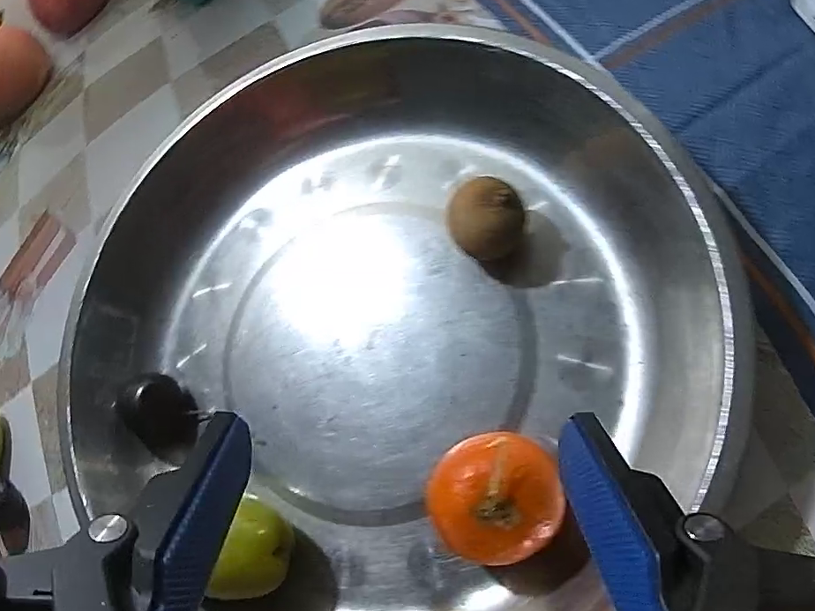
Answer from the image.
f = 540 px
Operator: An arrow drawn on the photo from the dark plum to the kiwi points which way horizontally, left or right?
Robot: right
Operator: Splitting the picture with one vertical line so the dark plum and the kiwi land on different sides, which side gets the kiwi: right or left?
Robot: right
